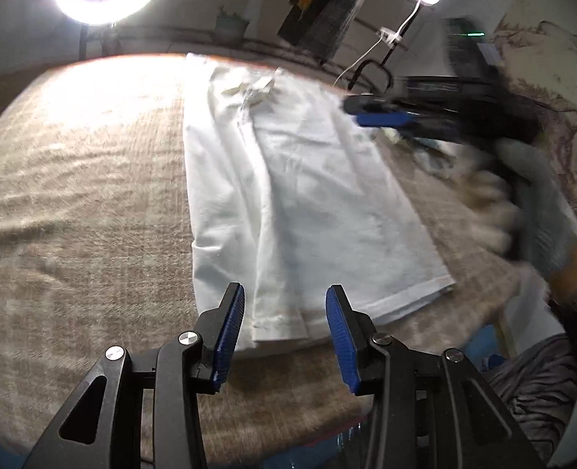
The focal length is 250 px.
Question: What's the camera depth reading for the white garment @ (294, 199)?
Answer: 10.1 in

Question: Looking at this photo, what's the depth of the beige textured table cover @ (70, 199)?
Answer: 6.7 in

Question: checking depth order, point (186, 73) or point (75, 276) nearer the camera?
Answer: point (75, 276)

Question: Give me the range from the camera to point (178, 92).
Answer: 12.6 in

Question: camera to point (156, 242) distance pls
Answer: 7.4 in

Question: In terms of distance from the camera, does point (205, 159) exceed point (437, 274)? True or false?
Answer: false

